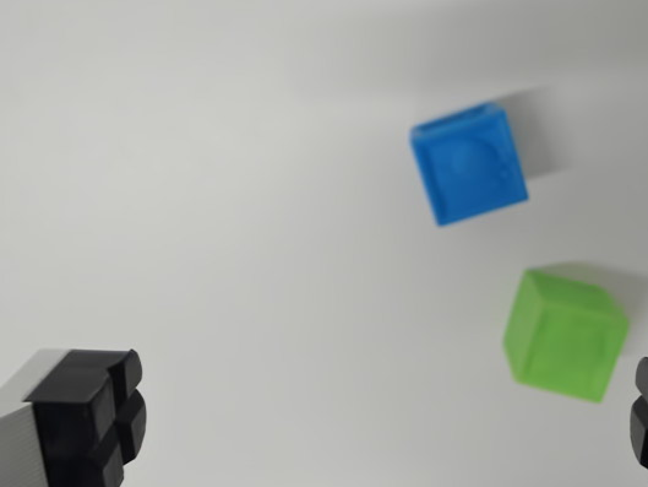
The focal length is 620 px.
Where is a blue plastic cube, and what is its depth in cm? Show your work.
Location: (468, 167)
Edges: (422, 177), (515, 148)
Size in pixels = √((515 - 422)² + (177 - 148)²) = 97 px
Physical size ≈ 5.5 cm
Distance = focal length · physical size / size in pixels = 620 · 5.5 / 97 = 35.2 cm
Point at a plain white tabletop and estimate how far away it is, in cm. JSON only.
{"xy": [221, 157], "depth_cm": 40.0}
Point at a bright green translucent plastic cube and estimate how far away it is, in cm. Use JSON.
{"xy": [564, 335], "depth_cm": 37.0}
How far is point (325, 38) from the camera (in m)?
0.382
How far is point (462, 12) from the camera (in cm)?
37.7
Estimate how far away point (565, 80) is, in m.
0.385
